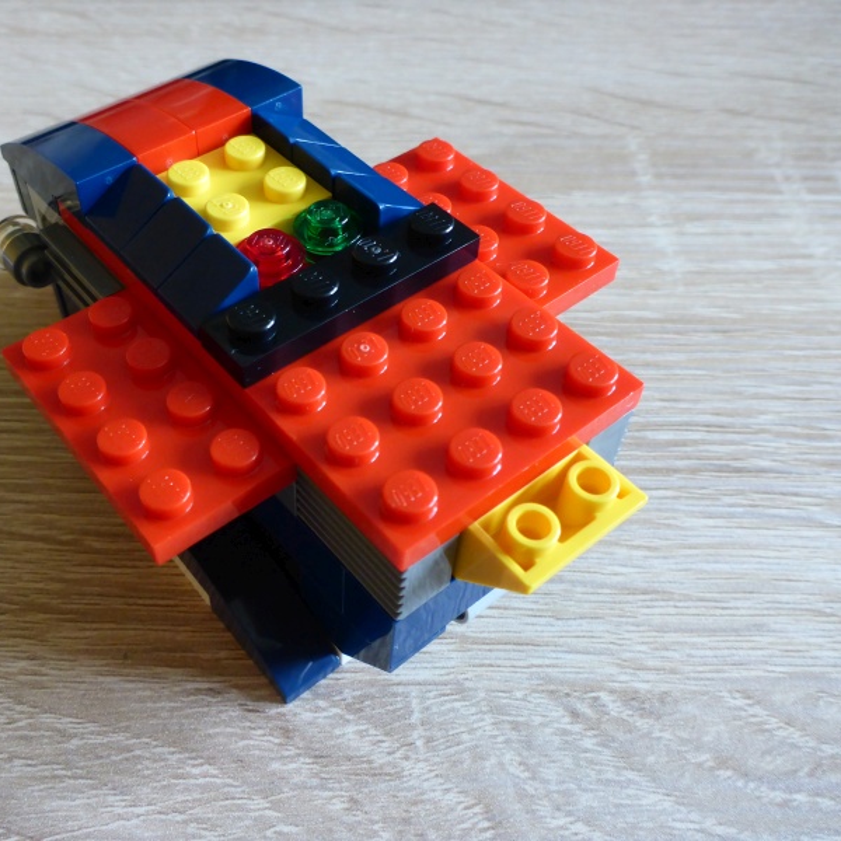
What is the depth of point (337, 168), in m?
0.11
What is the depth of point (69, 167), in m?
0.11
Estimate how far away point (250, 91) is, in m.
0.12
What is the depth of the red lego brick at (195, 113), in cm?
11.9
